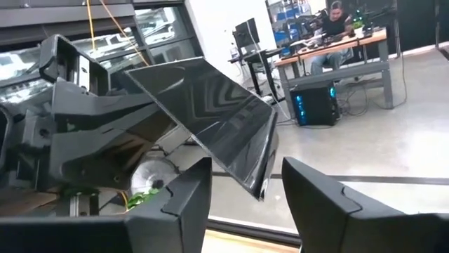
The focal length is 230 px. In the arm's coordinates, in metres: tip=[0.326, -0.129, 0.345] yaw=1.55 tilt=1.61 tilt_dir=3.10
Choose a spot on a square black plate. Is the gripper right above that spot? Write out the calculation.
Square black plate: at (210, 116)
Spot straight below the gripper: (251, 164)
Error right in the picture: about -0.008 m
Error up in the picture: about -0.001 m
Picture right, in the arm's axes = (cos(yaw), sin(yaw)) = (cos(1.55), sin(1.55)) = (0.021, 1.000)
Picture up, in the arm's axes = (-sin(yaw), cos(yaw)) = (-1.000, 0.021)
Move = error right * picture right + error up * picture up = -0.008 * (0.021, 1.000) + (-0.001) * (-1.000, 0.021) = (0.001, -0.008) m
Target = tip + move = (0.326, -0.129) + (0.001, -0.008) = (0.327, -0.137) m
Distance to move = sqrt(0.001^2 + (-0.008)^2) = 0.008 m
Lined up (within 0.02 m)? 0.008 < 0.02, so yes
